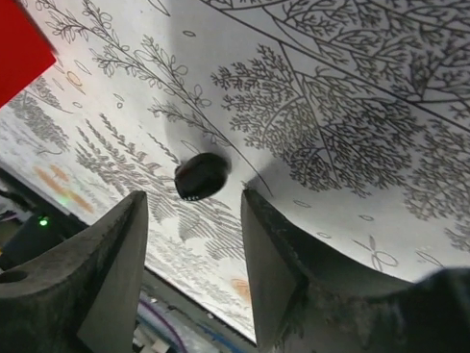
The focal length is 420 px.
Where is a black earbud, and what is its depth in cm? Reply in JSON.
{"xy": [200, 180], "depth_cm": 14.1}
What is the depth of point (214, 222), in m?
0.192
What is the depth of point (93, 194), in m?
0.296
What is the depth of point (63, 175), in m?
0.309
